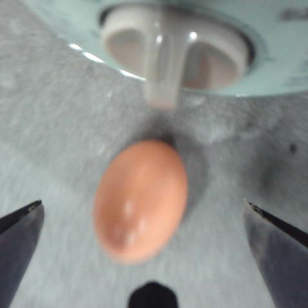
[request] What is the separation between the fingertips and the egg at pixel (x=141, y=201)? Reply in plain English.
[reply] Estimated at 0.9cm.
